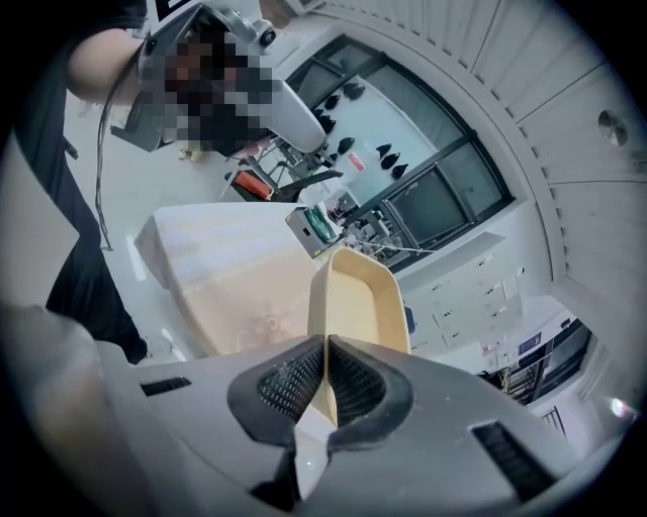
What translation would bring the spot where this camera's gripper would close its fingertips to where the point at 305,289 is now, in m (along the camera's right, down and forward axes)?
(-0.073, 0.056, 0.460)

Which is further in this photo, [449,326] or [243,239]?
[449,326]

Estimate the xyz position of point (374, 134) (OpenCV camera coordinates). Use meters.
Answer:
(0.697, -1.852, 1.845)

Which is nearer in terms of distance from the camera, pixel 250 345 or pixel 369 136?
pixel 250 345

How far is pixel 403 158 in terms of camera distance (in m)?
1.792

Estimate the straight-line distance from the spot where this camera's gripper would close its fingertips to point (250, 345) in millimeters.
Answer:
318

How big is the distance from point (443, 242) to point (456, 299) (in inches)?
36.85

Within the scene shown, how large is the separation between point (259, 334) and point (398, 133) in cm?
269.4

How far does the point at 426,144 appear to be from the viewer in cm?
161.5

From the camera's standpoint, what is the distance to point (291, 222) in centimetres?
65.3

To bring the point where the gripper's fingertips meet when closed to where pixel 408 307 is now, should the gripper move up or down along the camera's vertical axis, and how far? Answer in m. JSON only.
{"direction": "down", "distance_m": 0.437}

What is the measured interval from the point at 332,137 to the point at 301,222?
91.60 inches

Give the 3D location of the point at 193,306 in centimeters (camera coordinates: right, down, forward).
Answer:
(-28.8, 10.0, 26.3)

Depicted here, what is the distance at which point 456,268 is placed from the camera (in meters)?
1.187

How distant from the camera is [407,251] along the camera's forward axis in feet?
7.572

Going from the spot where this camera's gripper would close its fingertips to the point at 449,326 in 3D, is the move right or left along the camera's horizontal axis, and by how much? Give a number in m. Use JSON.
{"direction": "right", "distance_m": 1.299}

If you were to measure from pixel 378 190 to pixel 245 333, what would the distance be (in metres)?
2.327

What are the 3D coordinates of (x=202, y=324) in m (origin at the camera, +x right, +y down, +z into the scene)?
(-0.266, 0.138, 0.261)

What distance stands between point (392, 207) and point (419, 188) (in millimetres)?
493

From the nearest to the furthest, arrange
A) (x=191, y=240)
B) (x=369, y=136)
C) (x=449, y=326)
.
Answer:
(x=191, y=240) < (x=449, y=326) < (x=369, y=136)

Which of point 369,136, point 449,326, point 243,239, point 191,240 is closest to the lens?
point 191,240

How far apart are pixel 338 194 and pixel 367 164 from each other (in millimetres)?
482

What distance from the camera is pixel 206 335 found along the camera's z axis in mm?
257

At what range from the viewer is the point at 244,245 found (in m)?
0.449

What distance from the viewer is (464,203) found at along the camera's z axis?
160.0 cm

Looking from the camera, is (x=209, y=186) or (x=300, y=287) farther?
(x=209, y=186)

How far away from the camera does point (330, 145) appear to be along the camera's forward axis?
7.029 feet
